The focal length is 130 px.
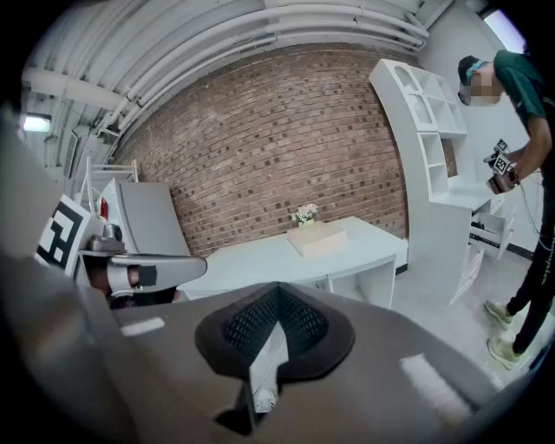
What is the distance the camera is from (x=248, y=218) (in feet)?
3.508

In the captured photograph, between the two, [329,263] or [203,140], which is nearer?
[329,263]

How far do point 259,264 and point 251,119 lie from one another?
108.4cm

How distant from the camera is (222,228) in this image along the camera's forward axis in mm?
1112

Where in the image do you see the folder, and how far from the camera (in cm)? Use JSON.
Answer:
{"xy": [323, 238], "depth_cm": 57.6}

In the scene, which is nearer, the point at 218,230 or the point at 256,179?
the point at 256,179

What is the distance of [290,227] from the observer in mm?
1054

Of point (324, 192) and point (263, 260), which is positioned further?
point (324, 192)

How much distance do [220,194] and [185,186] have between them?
408mm

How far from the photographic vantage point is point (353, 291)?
85.8cm

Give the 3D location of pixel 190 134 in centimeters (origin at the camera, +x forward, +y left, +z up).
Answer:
(95.6, 84.1, 79.5)

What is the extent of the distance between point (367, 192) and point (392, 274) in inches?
27.89

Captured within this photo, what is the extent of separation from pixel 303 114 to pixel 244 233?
3.609ft

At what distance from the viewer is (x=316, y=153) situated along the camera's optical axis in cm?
91.7

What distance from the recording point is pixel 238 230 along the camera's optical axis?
109.9 cm

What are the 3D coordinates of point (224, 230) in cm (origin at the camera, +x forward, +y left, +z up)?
(111.3, 50.0, -9.6)

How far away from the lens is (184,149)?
990 mm

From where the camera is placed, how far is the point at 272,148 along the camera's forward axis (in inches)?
36.93
